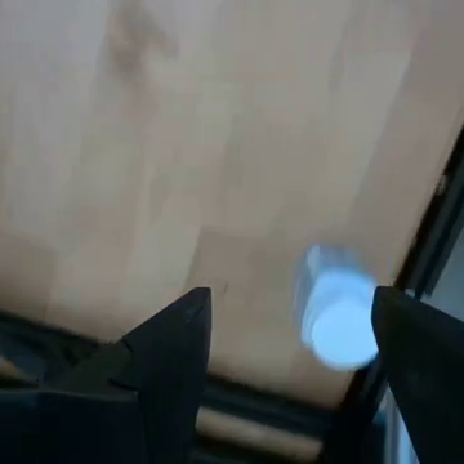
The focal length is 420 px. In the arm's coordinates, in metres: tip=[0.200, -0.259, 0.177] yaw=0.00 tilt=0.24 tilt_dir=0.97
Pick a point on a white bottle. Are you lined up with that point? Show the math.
White bottle: at (339, 313)
Going straight down, the gripper lands at: (226, 219)
Gap right in the picture ≈ 0.059 m
Gap up in the picture ≈ -0.047 m
Picture right, in the arm's axes = (cos(yaw), sin(yaw)) = (cos(0.00), sin(0.00)) = (1.000, 0.000)
Picture up, in the arm's axes = (-sin(yaw), cos(yaw)) = (0.000, 1.000)
Move = gap right × picture right + gap up × picture up = 0.059 × (1.000, 0.000) + (-0.047) × (0.000, 1.000) = (0.059, -0.047) m
Target = tip + move = (0.200, -0.259) + (0.059, -0.047) = (0.259, -0.306) m
Distance to move = √(0.059² + (-0.047)²) = 0.075 m
Lined up (within 0.02 m)? 0.075 ≥ 0.02, so no
